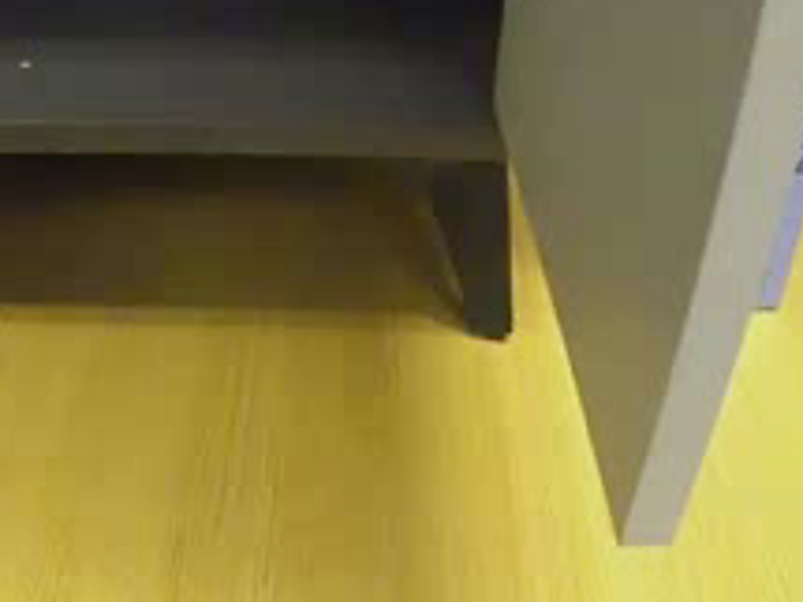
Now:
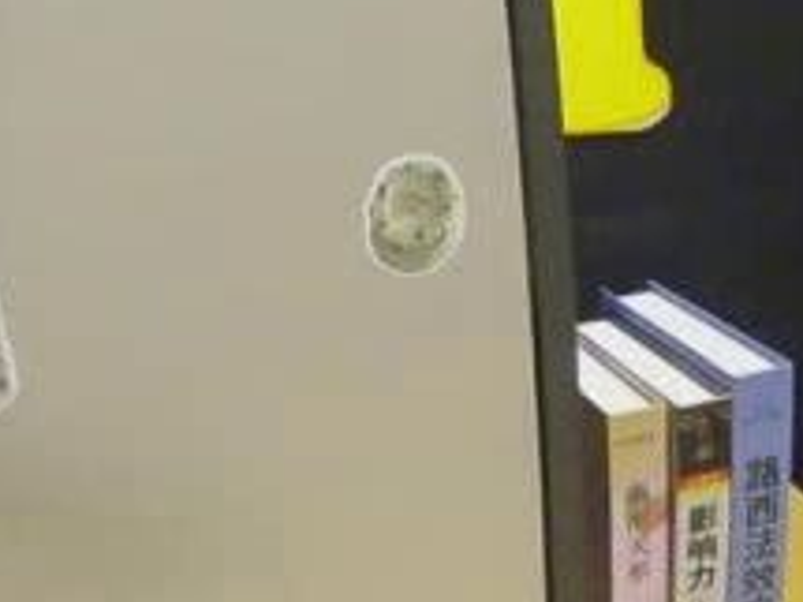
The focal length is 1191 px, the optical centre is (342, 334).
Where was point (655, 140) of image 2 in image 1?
out of view
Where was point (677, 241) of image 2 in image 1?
out of view
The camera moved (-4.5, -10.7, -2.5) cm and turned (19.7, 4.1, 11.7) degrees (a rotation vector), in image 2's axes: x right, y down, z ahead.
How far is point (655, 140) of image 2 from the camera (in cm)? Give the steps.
Match in image 1: out of view, so can't triangulate
Depth by eye: about 93.1 cm
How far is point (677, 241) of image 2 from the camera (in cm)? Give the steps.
Match in image 1: out of view, so can't triangulate
Depth by eye: about 96.8 cm
